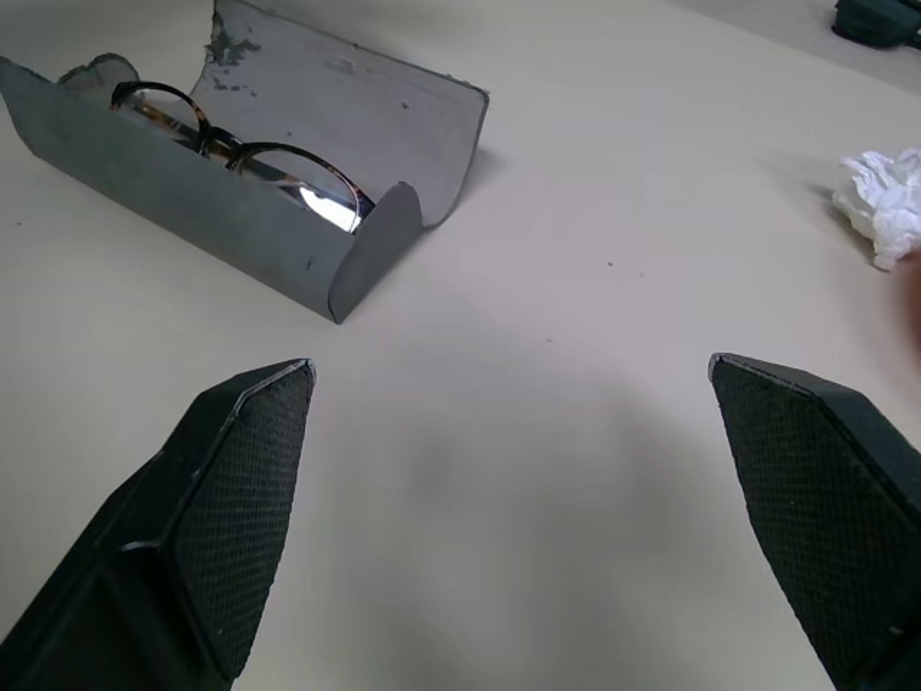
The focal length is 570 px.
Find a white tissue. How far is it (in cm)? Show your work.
Location: (881, 195)
Endpoints: (877, 153), (877, 265)
Apparent size = 265 − 153 = 112 px
Actual size ≈ 5.1 cm
Depth = focal length × actual size ÷ apparent size = 570 × 5.1 ÷ 112 = 26.0 cm
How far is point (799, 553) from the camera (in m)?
0.074
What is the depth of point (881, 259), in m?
0.257
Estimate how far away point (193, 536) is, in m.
0.060
